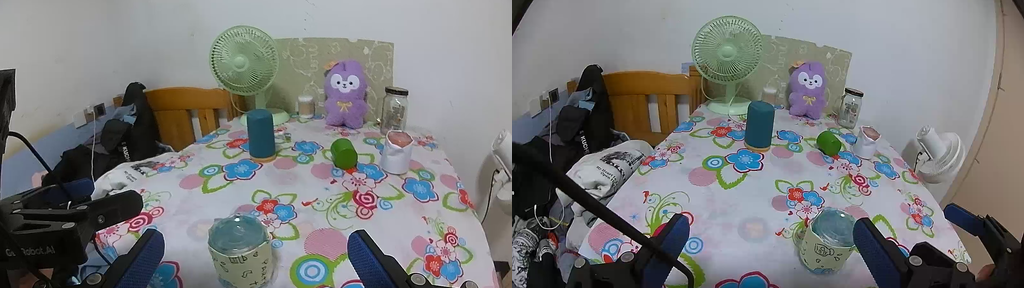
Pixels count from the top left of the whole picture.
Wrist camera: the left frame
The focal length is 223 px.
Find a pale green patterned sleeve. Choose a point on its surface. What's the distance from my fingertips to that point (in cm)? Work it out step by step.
Where the fingertips would meet: at (257, 229), depth ≈ 12.9 cm
Pale green patterned sleeve: at (242, 254), depth ≈ 19.0 cm
Forward = object depth - fingertip depth = 19.0 - 12.9 = 6.1 cm
Right of the fingertips ≈ -1.4 cm
Down from the fingertips ≈ 4.1 cm
Distance = √(forward² + right² + down²) = √(6.1² + (-1.4)² + 4.1²) = 7.5 cm
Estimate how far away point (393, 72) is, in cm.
57.9
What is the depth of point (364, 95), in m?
0.663
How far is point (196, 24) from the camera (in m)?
0.788
